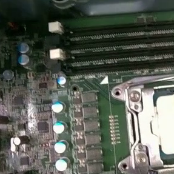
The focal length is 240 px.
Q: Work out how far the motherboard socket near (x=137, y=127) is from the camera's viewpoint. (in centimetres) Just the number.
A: 17.5
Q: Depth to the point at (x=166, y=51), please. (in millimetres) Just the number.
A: 183
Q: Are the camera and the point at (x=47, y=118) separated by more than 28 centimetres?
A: no
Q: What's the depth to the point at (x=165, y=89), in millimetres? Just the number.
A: 177
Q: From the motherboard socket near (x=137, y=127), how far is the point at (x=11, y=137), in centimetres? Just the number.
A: 9.5
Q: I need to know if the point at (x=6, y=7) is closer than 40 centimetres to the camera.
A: yes
